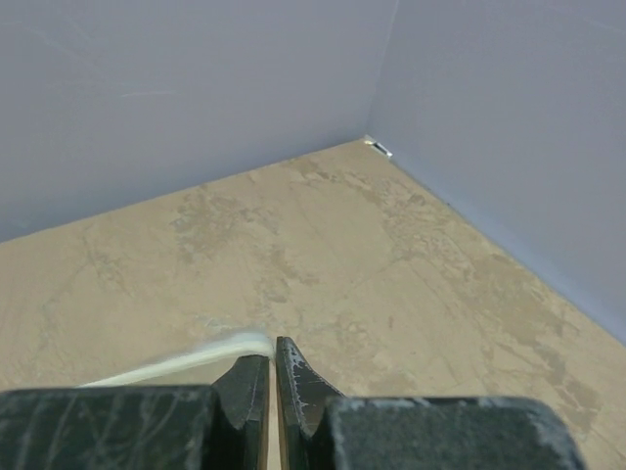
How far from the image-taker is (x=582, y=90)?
0.419 meters

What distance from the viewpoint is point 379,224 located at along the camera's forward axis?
0.527 metres

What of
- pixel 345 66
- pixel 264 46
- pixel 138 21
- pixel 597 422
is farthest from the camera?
pixel 345 66

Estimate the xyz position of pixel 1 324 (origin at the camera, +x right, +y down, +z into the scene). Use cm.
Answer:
(-28.3, 8.1, 36.0)

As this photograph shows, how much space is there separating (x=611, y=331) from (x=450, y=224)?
0.197 metres

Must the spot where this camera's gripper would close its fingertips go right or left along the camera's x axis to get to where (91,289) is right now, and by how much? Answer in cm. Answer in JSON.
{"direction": "left", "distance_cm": 20.5}

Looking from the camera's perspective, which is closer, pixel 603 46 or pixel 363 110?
pixel 603 46

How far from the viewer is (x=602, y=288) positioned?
461mm

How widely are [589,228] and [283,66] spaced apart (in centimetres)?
38.6

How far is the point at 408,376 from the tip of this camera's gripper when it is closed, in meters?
0.270

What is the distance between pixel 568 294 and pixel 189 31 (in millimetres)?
496

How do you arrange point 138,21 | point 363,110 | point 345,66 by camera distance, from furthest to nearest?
point 363,110 > point 345,66 > point 138,21

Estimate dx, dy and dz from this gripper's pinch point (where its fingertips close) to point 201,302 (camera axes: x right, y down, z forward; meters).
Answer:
(-0.095, 0.028, 0.263)

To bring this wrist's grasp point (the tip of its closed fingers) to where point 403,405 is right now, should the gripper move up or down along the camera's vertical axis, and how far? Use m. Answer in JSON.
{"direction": "up", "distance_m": 0.025}

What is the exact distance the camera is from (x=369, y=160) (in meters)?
0.629

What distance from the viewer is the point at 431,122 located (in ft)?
1.904

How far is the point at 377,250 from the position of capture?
1.618 ft

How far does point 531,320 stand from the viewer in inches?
17.58

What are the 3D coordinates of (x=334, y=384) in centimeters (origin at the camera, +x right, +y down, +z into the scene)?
(1.7, 12.8, 36.5)

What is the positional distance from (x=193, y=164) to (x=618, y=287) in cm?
49.2

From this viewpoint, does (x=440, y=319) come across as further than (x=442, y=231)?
No

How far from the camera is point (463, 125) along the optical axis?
54.2 cm

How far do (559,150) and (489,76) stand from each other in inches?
4.45

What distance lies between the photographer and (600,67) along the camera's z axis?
401 mm

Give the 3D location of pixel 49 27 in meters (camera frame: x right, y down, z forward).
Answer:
(-0.238, -0.187, 0.365)

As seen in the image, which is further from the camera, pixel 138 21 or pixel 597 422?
pixel 138 21

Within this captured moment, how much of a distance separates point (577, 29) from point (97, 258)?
51.5 centimetres
